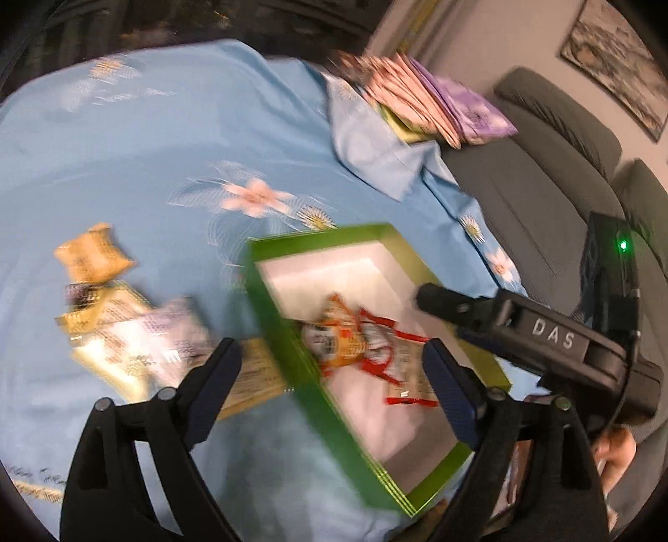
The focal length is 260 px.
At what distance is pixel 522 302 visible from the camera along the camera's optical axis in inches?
3.40

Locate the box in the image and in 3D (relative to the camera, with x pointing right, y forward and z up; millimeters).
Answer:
(301, 375), at (-25, 182, -78)

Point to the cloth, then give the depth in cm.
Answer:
(146, 146), 34.4 cm

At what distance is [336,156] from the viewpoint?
1.861 feet

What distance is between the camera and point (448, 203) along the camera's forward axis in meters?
0.581

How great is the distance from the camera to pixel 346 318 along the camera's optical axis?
0.824 ft

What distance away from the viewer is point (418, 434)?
228 mm

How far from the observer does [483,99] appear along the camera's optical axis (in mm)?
633

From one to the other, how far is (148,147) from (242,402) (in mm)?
474

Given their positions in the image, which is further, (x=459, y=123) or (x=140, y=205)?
(x=459, y=123)

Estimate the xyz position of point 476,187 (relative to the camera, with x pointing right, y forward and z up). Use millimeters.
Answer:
(388, 598, 235)

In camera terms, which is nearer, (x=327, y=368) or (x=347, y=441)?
(x=347, y=441)

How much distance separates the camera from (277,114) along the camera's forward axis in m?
0.470

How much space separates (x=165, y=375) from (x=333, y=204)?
1.226ft

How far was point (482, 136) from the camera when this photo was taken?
57.5 centimetres

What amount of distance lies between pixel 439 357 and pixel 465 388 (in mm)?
21

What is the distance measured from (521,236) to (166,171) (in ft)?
2.624

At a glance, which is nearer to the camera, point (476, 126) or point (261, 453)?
point (261, 453)

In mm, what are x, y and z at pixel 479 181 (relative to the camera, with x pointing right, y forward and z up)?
(404, 597, 256)
